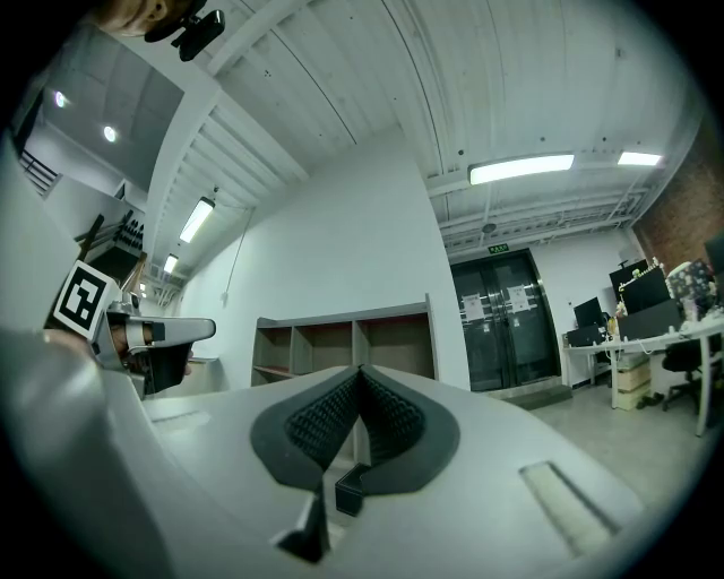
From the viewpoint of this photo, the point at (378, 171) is 1.016 m away.
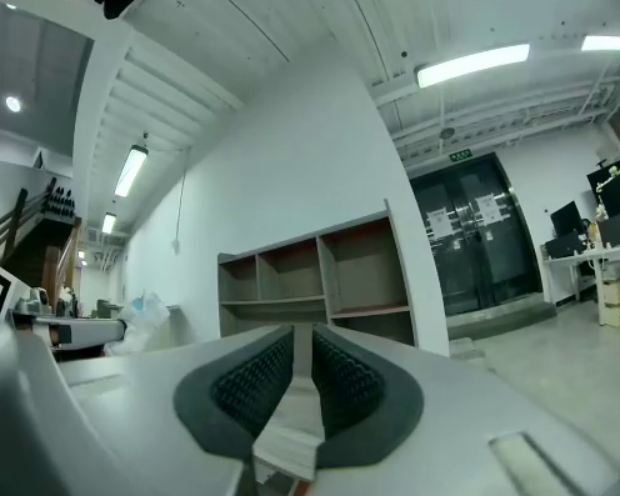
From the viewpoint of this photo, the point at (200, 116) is 1.609 m away.
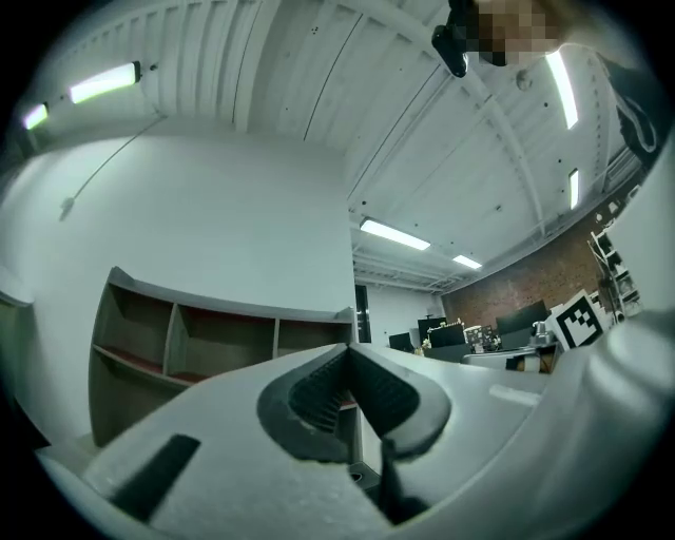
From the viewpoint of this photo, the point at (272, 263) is 0.651 m away.
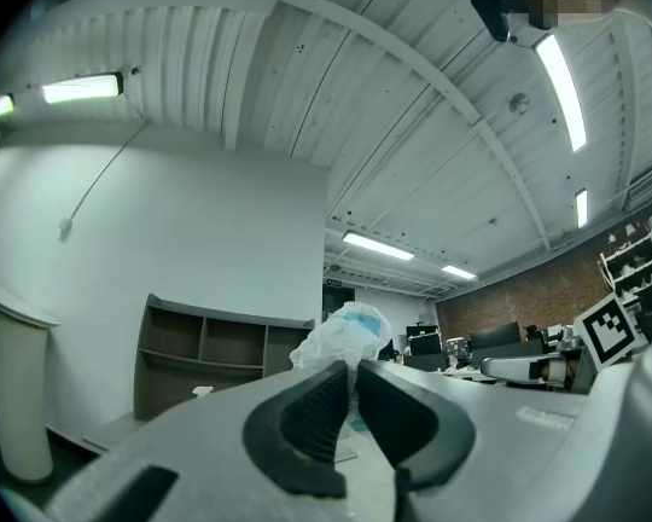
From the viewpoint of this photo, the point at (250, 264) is 1.145 m away.
